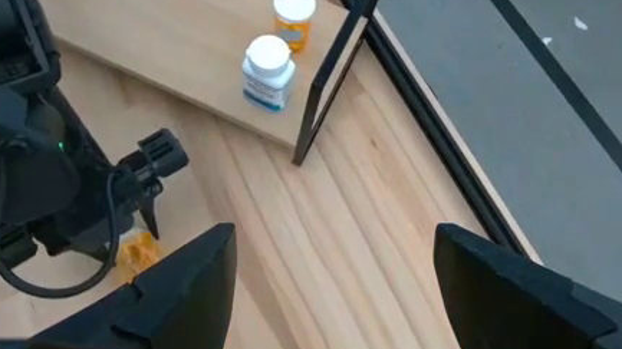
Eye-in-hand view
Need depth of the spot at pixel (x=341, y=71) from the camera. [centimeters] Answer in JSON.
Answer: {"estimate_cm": 54.2}
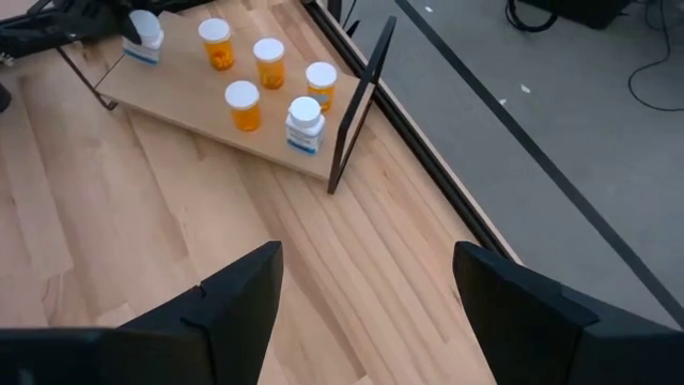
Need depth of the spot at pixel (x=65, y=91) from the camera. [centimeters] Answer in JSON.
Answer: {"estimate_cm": 58.0}
